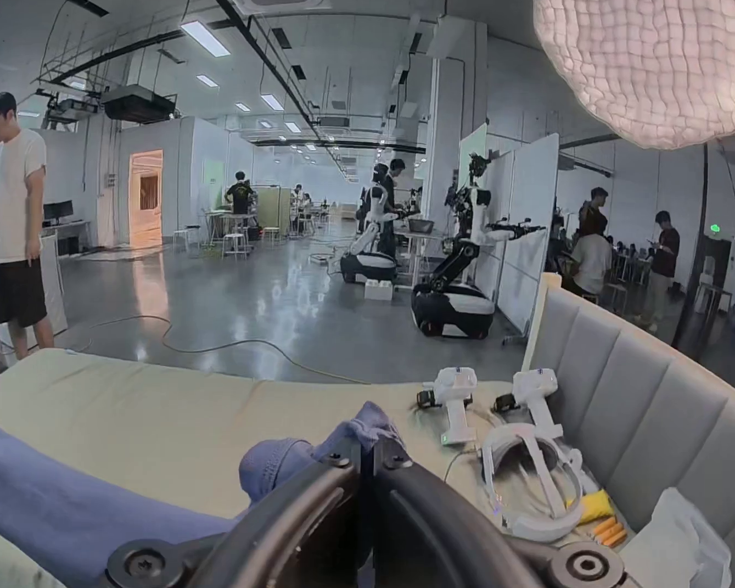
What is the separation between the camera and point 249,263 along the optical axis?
15.330ft

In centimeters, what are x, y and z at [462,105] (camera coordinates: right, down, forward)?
(170.6, -344.3, 484.7)

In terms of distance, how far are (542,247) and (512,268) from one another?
0.636 m

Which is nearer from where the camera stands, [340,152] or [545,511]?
[545,511]

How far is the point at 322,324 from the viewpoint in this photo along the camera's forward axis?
2.653m

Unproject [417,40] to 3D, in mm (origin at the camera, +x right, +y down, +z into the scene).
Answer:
(920, -4804, 4593)

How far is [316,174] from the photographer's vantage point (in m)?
6.469

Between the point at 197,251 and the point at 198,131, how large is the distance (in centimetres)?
270.4

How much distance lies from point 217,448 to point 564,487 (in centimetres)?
78.0

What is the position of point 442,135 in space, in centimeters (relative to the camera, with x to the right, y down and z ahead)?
(132.8, -285.8, 505.4)

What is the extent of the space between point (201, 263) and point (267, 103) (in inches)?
163.56

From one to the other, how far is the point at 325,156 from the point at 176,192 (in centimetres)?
333.2

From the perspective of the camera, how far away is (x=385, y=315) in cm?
296.4

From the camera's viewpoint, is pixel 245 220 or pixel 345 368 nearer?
pixel 345 368

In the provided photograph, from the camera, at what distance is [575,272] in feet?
8.724

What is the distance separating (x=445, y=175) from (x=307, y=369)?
14.969 ft

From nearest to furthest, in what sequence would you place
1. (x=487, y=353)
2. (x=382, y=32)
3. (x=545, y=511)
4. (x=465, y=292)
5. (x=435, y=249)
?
(x=545, y=511) → (x=487, y=353) → (x=465, y=292) → (x=435, y=249) → (x=382, y=32)

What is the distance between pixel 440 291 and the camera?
2.541 m

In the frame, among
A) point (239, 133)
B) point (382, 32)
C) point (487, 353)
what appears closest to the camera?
point (487, 353)

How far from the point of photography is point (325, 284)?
3843 millimetres

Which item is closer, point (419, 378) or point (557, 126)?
point (419, 378)

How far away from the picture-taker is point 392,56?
5.357 metres

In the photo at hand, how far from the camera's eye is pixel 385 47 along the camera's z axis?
5116 millimetres
